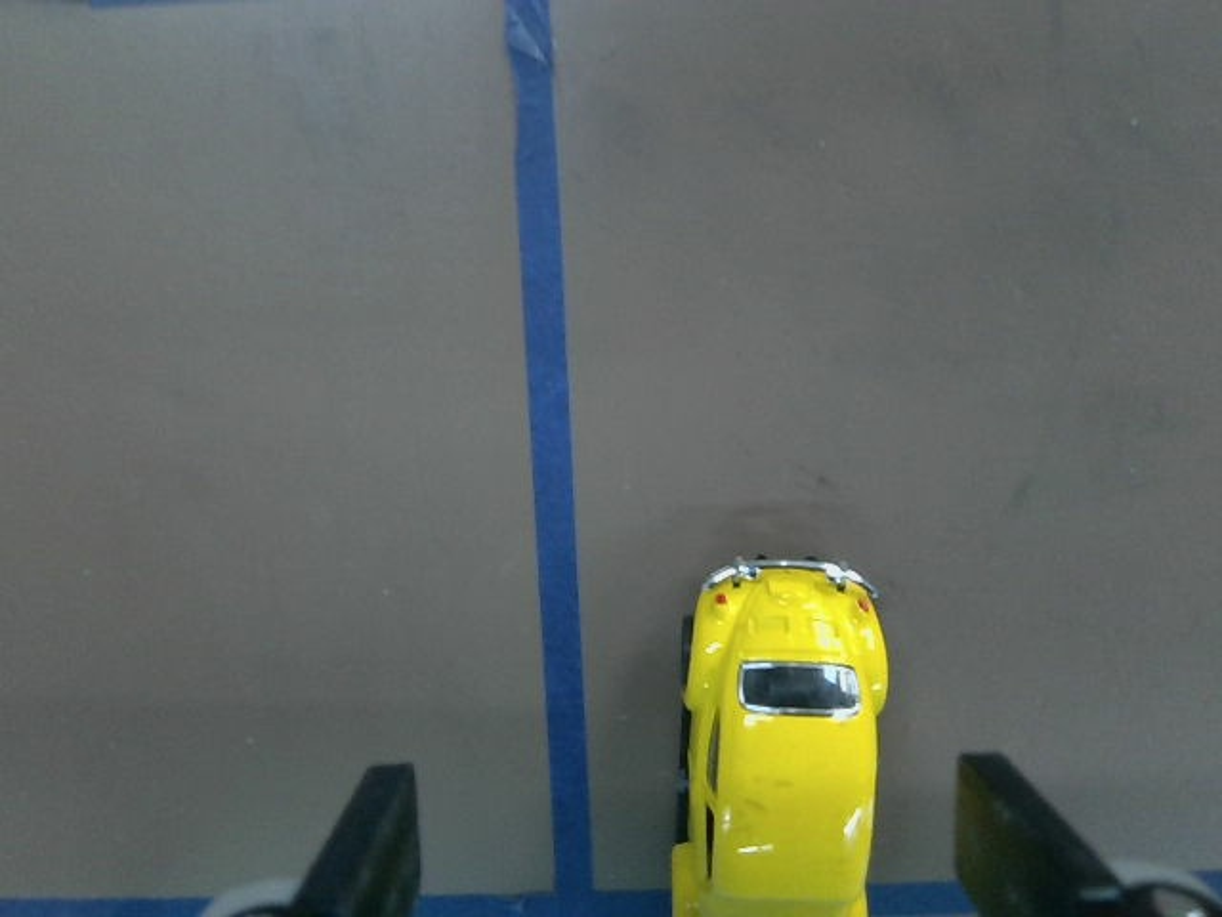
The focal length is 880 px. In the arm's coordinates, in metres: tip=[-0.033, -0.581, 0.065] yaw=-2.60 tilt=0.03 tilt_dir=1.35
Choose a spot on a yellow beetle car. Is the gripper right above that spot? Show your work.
Yellow beetle car: pixel (783, 635)
Where the gripper would land: (669, 657)
Gap right in the picture ≈ 0.025 m
Gap up in the picture ≈ 0.014 m
Picture right, in the arm's axes = (cos(yaw), sin(yaw)) = (cos(-2.60), sin(-2.60)) = (-0.857, -0.516)
Picture up, in the arm's axes = (-sin(yaw), cos(yaw)) = (0.516, -0.857)
Move = gap right × picture right + gap up × picture up = 0.025 × (-0.857, -0.516) + 0.014 × (0.516, -0.857) = (-0.014, -0.025) m
Goal = tip + move = (-0.033, -0.581) + (-0.014, -0.025) = (-0.047, -0.606) m
Length of the move = √((-0.014)² + (-0.025)²) = 0.029 m
Lined up (within 0.02 m)? 0.029 ≥ 0.02, so no
